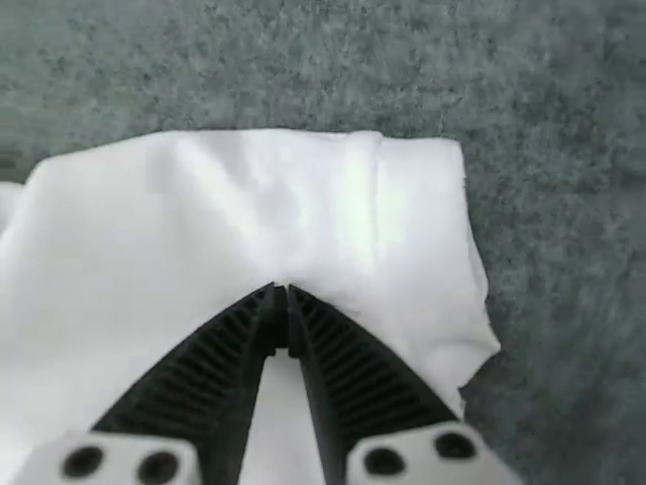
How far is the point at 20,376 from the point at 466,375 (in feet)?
0.390

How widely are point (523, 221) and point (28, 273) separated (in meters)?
0.132

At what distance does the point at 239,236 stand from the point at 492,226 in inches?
2.72

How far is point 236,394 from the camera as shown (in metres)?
0.090

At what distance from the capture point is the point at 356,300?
119 millimetres

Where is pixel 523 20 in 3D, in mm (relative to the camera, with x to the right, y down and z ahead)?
(56, -59, 126)

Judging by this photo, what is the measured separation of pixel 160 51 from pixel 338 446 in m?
0.109

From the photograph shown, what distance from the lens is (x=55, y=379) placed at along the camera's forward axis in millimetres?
122

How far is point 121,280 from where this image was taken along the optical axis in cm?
12.1

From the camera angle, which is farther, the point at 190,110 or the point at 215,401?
the point at 190,110

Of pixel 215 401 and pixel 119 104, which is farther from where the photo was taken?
pixel 119 104

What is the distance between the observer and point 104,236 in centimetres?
12.0

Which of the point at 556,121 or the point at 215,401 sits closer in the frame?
the point at 215,401

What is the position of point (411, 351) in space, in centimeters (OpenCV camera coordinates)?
(2.5, 3.0, 12.0)

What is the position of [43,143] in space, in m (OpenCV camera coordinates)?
(-0.076, -0.026, 0.128)

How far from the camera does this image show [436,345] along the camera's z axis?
0.394 feet

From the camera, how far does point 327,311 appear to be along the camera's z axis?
11.2cm

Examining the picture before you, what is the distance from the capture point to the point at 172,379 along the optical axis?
9.2 centimetres

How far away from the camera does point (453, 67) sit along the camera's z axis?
126 mm

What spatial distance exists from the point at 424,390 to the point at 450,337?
0.034 meters

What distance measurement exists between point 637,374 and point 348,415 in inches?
3.77
